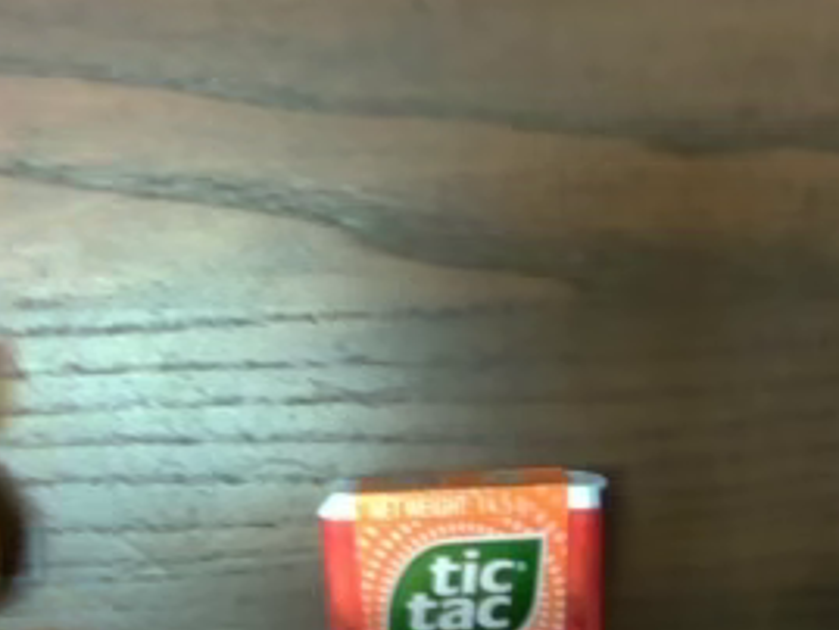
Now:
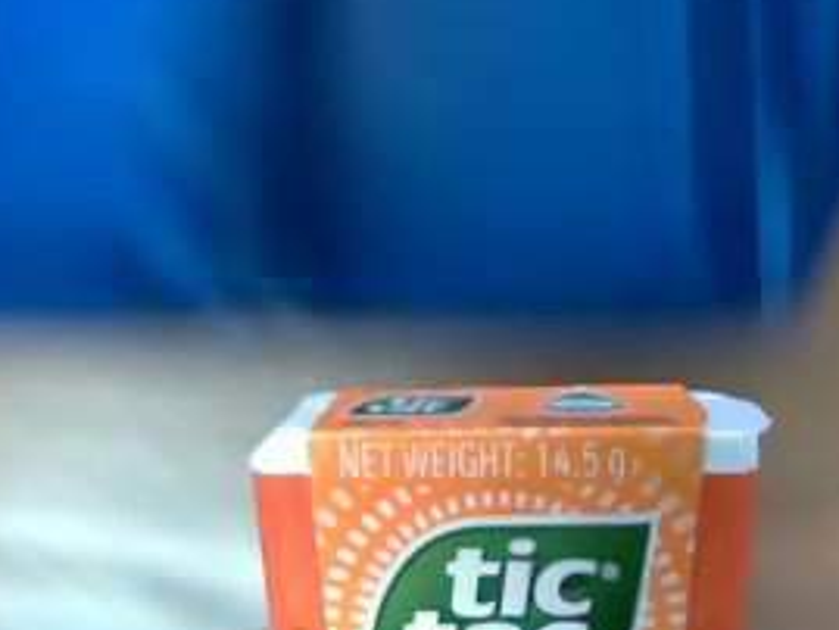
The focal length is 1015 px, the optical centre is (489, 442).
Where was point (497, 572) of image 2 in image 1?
moved
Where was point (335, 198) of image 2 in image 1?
out of view
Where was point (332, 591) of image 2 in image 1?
moved
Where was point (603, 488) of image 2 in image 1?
moved
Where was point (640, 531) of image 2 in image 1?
moved
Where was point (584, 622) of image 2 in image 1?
moved
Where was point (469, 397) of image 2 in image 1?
moved
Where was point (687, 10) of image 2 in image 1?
out of view
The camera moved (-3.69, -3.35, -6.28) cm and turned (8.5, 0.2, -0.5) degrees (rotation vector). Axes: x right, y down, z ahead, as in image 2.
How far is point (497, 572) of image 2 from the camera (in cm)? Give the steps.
In image 1: it moved, so can't triangulate
Depth by eye ≈ 7.4 cm
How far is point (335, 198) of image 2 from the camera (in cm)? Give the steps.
In image 1: out of view, so can't triangulate
Depth by eye ≈ 20.8 cm
